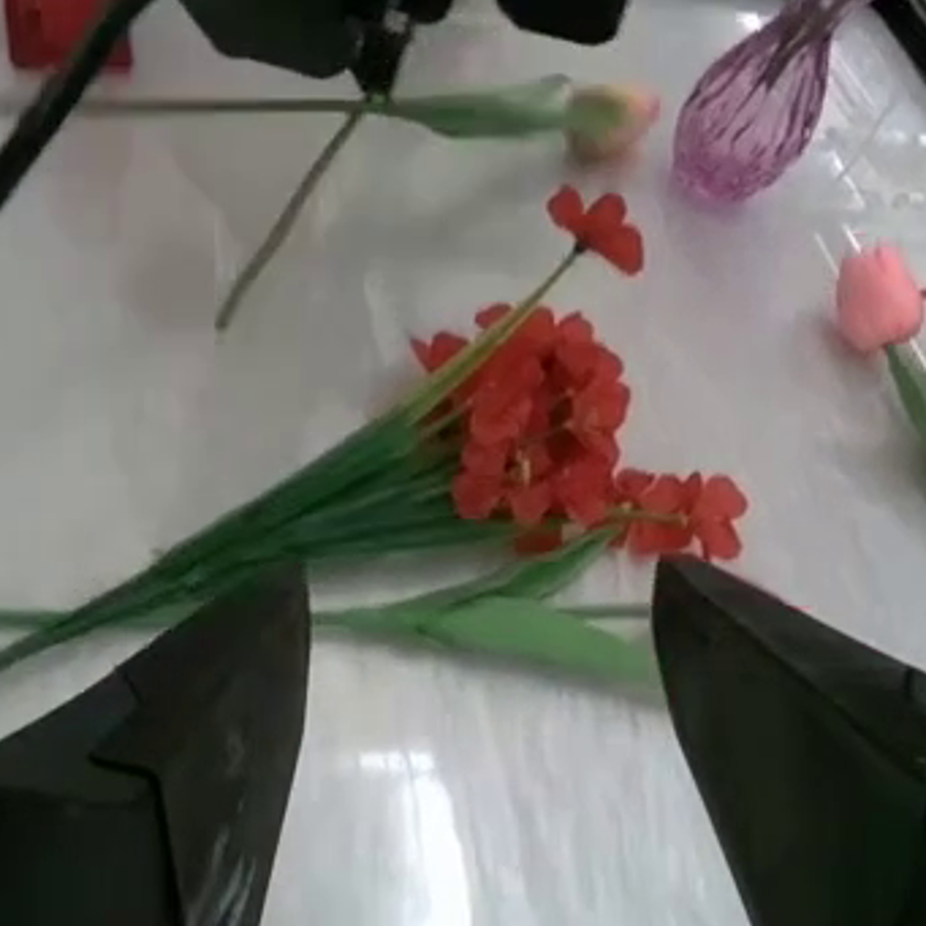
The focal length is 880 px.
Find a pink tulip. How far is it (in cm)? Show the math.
Position in the image: (881, 308)
Opposite edges: (859, 254), (891, 344)
Size in pixels = √((891 − 859)² + (344 − 254)²) = 96 px
Real size ≈ 4.2 cm
Distance = focal length × real size / size in pixels = 880 × 4.2 / 96 = 38.5 cm
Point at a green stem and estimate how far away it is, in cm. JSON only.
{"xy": [354, 115], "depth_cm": 40.1}
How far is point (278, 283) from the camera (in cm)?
35.4
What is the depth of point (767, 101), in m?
0.390
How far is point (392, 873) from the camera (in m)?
0.247
